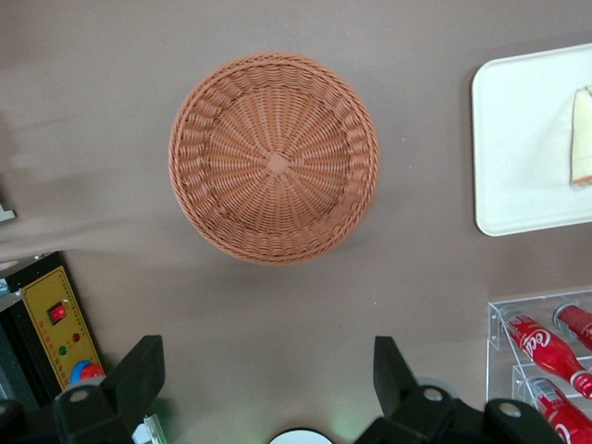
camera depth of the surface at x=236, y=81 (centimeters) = 48.8
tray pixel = x=518, y=149
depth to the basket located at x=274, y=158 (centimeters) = 53.6
